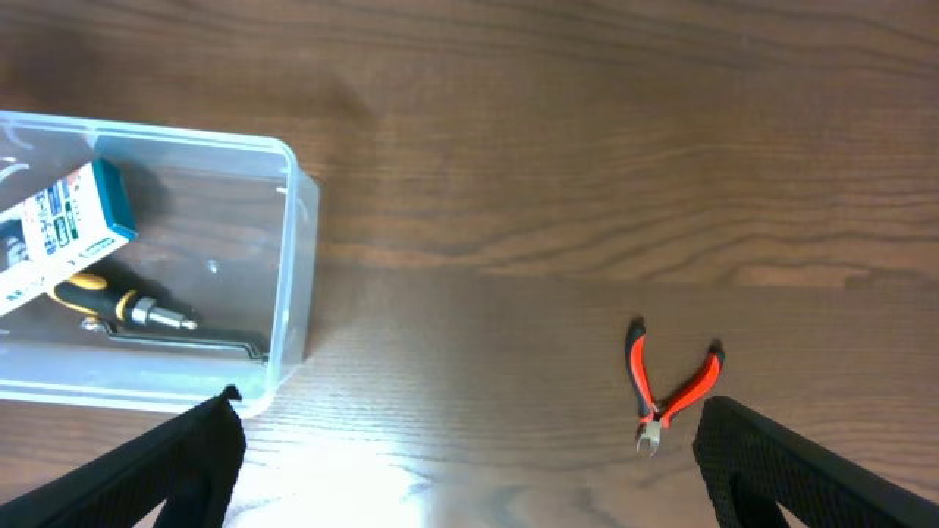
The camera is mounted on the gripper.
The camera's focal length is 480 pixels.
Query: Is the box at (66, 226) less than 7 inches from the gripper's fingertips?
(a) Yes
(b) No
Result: (b) No
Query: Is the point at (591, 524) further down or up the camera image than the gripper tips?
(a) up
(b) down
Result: (b) down
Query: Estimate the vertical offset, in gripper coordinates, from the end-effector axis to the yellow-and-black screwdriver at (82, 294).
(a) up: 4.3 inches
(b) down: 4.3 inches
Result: (b) down: 4.3 inches
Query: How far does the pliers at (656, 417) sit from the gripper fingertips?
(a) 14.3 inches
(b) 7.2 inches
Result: (a) 14.3 inches
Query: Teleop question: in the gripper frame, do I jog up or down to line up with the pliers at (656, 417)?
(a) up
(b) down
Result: (b) down
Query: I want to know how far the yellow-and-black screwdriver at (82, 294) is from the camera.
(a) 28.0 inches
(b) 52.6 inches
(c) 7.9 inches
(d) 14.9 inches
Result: (d) 14.9 inches
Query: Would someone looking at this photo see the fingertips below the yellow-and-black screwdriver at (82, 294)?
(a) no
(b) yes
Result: (b) yes
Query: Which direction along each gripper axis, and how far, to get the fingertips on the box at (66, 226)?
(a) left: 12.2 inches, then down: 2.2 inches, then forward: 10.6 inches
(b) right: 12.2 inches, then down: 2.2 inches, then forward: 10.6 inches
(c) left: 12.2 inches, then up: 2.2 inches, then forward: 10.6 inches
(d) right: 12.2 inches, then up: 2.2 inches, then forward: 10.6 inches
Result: (a) left: 12.2 inches, then down: 2.2 inches, then forward: 10.6 inches
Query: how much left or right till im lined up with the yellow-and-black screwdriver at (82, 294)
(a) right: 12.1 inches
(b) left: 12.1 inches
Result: (b) left: 12.1 inches
